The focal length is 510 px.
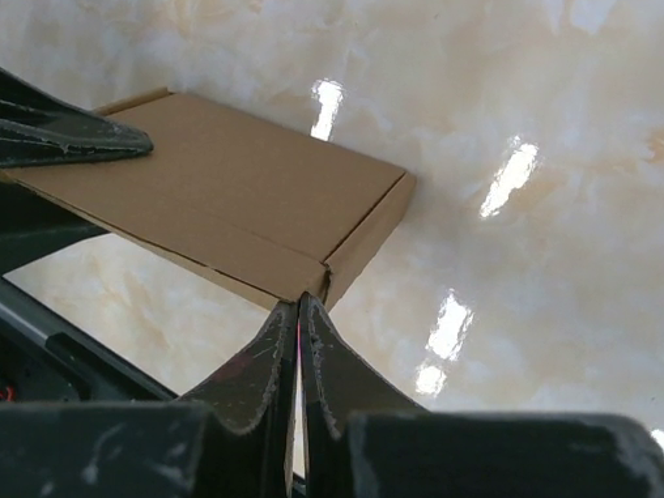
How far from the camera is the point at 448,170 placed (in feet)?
0.709

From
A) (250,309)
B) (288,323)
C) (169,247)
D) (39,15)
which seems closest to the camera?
(288,323)

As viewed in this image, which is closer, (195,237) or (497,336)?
(195,237)

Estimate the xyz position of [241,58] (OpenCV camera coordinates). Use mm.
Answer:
(-45, -94, 249)

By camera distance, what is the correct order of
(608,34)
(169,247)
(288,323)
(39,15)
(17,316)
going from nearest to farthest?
1. (288,323)
2. (169,247)
3. (608,34)
4. (39,15)
5. (17,316)

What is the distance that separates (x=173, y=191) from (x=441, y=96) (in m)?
0.116

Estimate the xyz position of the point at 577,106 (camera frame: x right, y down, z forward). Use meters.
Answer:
(0.092, -0.054, 0.193)

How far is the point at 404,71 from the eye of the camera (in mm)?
217

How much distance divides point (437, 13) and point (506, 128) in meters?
0.055

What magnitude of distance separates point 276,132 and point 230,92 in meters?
0.046

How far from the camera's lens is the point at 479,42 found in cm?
20.4

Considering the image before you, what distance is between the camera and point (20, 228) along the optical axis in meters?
0.185

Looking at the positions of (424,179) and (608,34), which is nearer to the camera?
(608,34)

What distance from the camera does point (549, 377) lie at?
0.211 metres

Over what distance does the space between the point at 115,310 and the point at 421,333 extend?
0.624 feet

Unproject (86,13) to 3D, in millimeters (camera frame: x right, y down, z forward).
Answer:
(-142, -137, 287)

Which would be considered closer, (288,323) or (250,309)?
(288,323)

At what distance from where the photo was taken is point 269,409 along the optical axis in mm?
73

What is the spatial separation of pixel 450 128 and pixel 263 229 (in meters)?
0.097

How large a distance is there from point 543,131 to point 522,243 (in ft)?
0.146

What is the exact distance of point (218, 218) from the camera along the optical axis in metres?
0.166

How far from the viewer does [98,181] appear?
6.82 inches

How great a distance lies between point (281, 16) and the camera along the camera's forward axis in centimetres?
23.7
